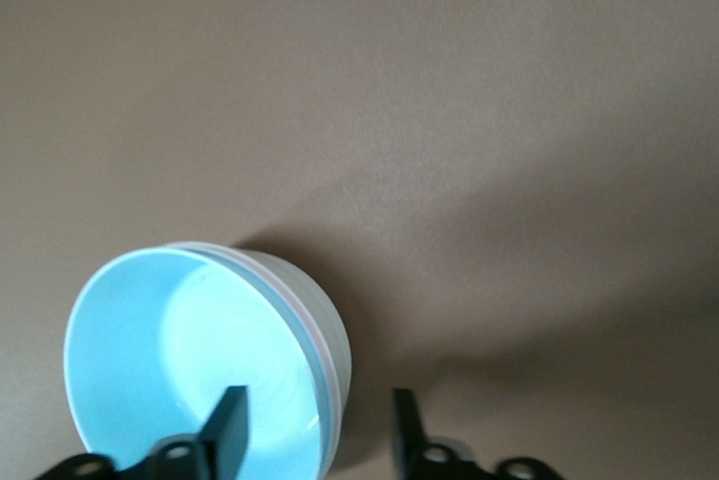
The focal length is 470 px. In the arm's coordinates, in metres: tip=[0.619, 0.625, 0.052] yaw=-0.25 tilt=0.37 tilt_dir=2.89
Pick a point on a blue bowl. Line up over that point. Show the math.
Blue bowl: pixel (180, 374)
Spot straight below the gripper: (322, 411)
Offset right in the image: about -0.093 m
Offset up in the image: about -0.013 m (as if seen from straight overhead; perspective puts the point's pixel above the landing spot)
Image right, in the arm's axes = (cos(yaw), sin(yaw)) = (cos(-0.25), sin(-0.25)) = (0.969, -0.247)
Image up, in the arm's axes = (-sin(yaw), cos(yaw)) = (0.247, 0.969)
Move = offset right * image right + offset up * image up = -0.093 * (0.969, -0.247) + (-0.013) * (0.247, 0.969) = (-0.093, 0.010) m
New position = tip + move = (0.619, 0.625) + (-0.093, 0.010) = (0.526, 0.635) m
Length of the move = sqrt((-0.093)^2 + 0.010^2) = 0.094 m
Lined up before the move (within 0.02 m)? 0.094 >= 0.02, so no
